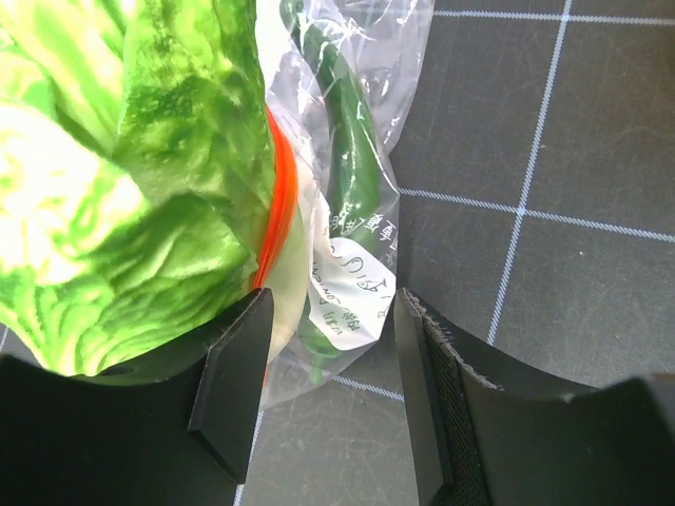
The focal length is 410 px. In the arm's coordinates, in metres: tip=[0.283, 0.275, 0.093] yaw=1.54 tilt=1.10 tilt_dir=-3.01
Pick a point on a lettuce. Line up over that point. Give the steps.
Lettuce: at (127, 179)
Spot straight below the gripper: (363, 310)
Gap right in the picture ≈ -0.017 m
Gap up in the picture ≈ 0.019 m
Picture right, in the arm's axes = (cos(yaw), sin(yaw)) = (cos(1.54), sin(1.54)) = (0.031, 1.000)
Picture up, in the arm's axes = (-sin(yaw), cos(yaw)) = (-1.000, 0.031)
Move = gap right × picture right + gap up × picture up = -0.017 × (0.031, 1.000) + 0.019 × (-1.000, 0.031) = (-0.020, -0.016) m
Goal = tip + move = (0.283, 0.275) + (-0.020, -0.016) = (0.263, 0.259) m
Length of the move = √((-0.020)² + (-0.016)²) = 0.026 m
Lined up before the move (within 0.02 m)? 0.026 ≥ 0.02, so no
